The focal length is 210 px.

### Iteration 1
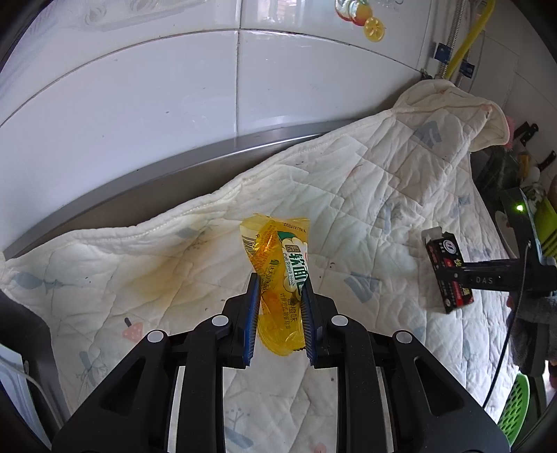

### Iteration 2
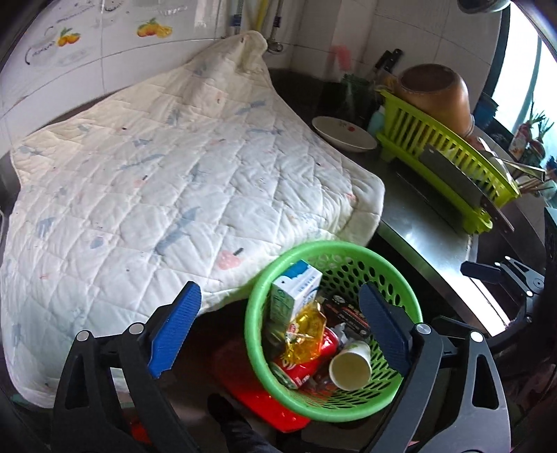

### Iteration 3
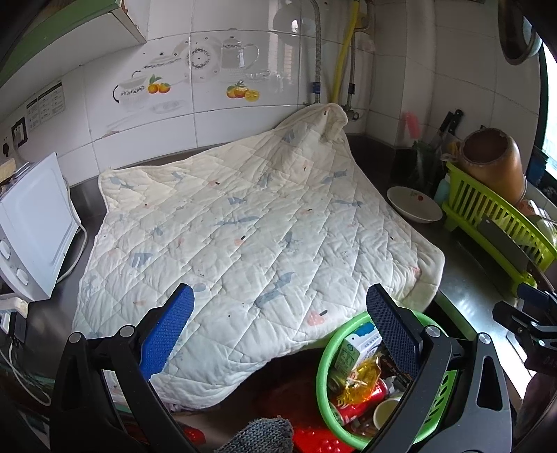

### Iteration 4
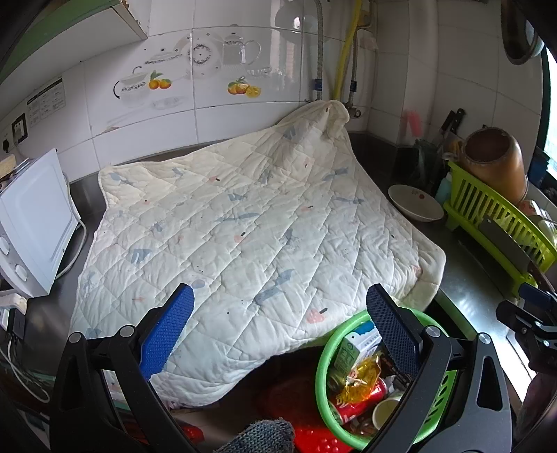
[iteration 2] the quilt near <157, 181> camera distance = 30.7 cm.
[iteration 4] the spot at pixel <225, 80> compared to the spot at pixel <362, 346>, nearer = The spot at pixel <362, 346>.
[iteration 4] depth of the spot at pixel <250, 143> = 60.2 cm.
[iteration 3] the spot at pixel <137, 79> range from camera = 37.5 cm.
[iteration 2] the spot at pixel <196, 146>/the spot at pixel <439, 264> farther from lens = The spot at pixel <196, 146>.
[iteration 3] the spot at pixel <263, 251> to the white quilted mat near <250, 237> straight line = 4.7 cm.
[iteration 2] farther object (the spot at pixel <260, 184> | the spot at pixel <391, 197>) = The spot at pixel <391, 197>.
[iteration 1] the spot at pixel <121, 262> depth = 16.1 cm.
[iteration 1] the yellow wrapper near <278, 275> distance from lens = 10.9 cm.
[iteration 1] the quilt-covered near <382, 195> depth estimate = 27.8 cm.
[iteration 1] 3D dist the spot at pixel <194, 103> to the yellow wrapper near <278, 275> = 14.9 cm.
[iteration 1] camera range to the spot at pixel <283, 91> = 18.3 cm.
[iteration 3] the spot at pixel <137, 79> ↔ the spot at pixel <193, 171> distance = 33.3 cm.
